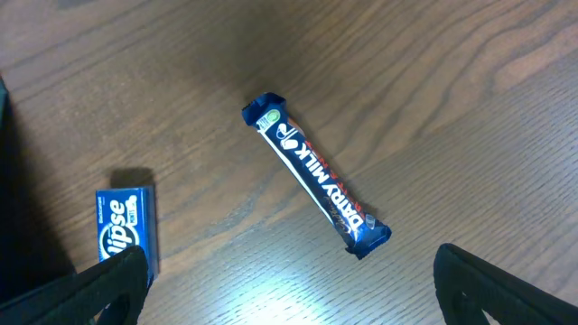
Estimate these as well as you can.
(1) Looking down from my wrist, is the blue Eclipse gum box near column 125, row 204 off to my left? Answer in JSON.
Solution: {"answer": true}
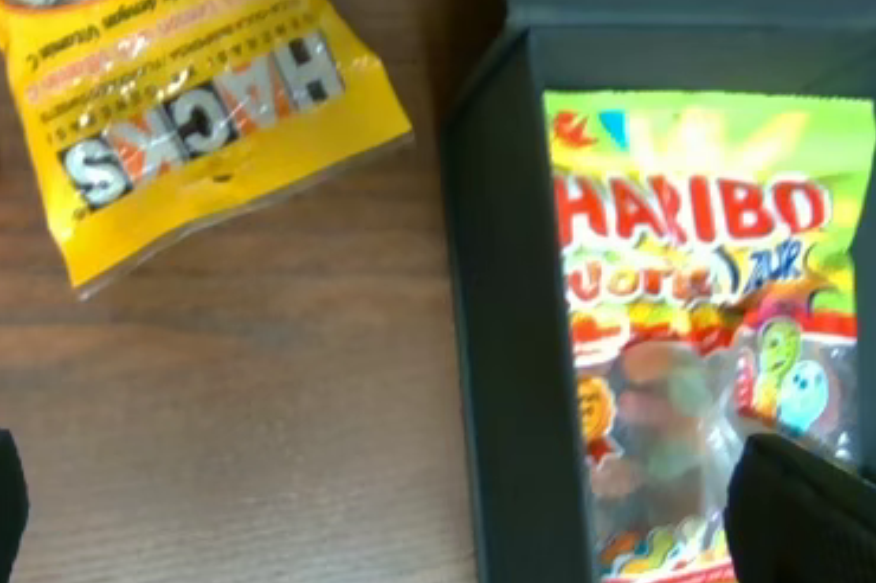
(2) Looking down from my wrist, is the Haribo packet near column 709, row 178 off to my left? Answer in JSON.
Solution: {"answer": false}
